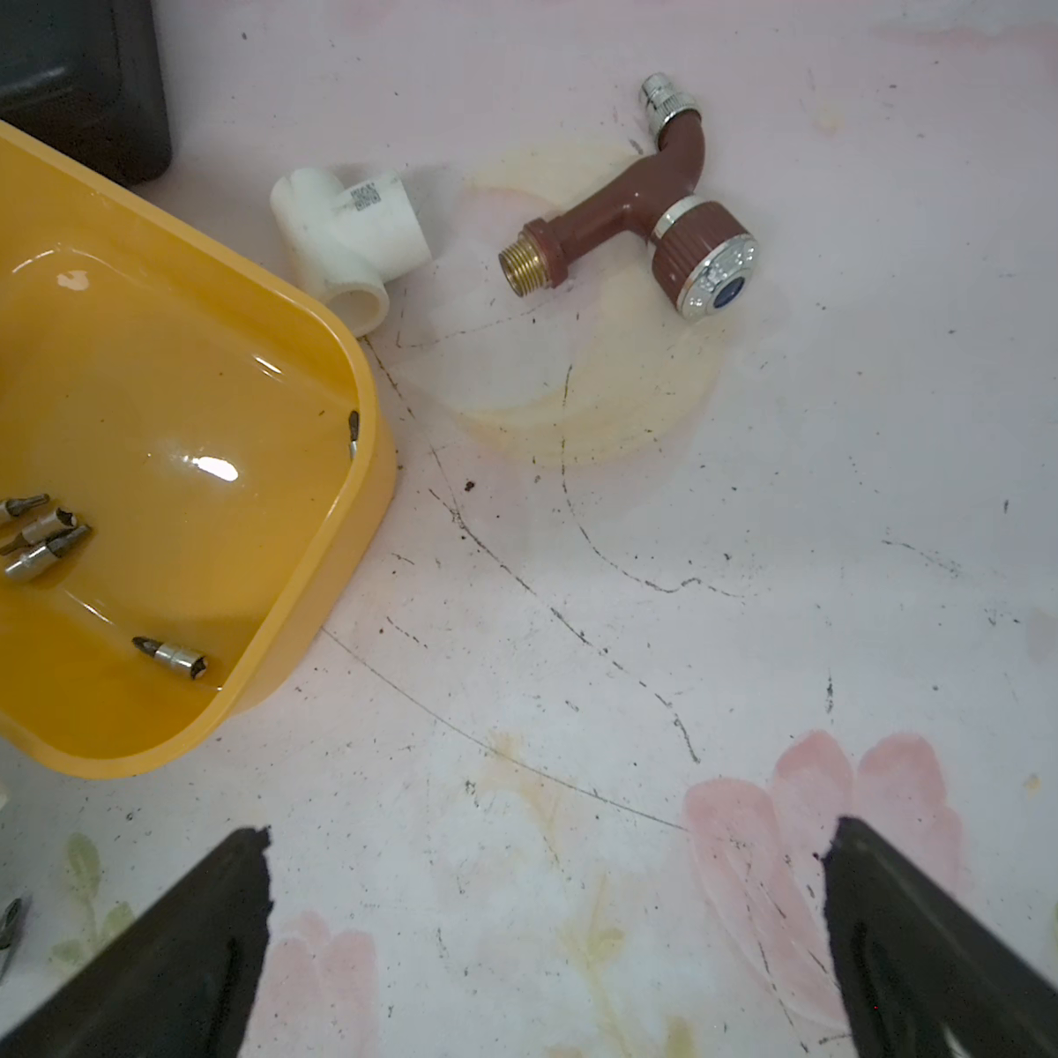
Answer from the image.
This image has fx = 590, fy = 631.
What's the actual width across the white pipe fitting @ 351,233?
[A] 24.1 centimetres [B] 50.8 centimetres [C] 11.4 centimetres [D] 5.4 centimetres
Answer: D
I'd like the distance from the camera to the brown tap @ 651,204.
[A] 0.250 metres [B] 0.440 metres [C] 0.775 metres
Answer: A
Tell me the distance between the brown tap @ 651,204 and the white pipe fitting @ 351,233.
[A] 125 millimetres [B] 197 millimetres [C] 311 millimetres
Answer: A
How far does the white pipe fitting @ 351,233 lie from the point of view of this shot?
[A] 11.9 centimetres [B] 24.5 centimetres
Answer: B
